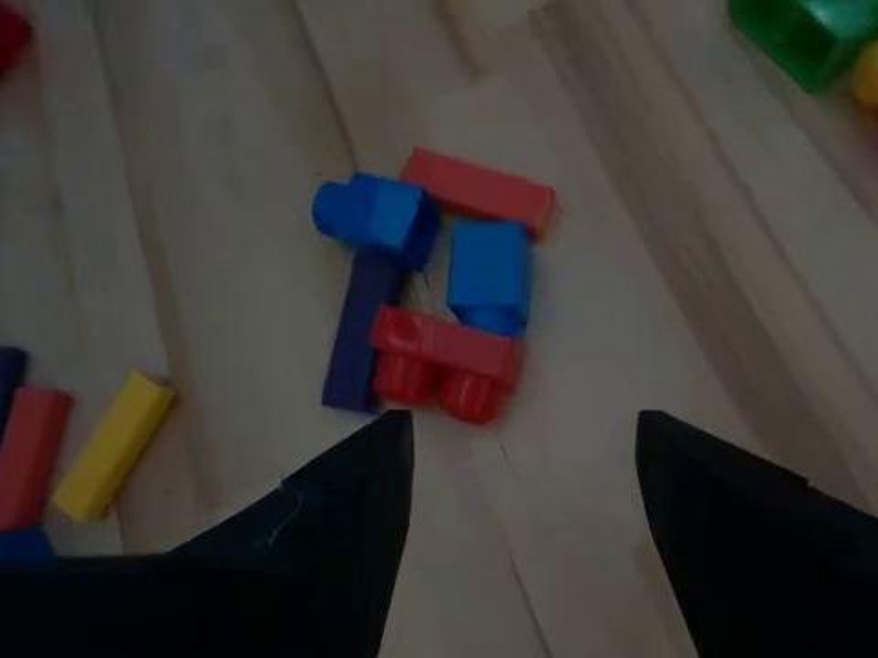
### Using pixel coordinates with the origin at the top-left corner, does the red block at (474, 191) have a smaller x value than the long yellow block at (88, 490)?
No

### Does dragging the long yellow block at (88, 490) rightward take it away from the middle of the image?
No

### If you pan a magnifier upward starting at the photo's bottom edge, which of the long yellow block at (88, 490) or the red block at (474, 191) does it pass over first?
The long yellow block

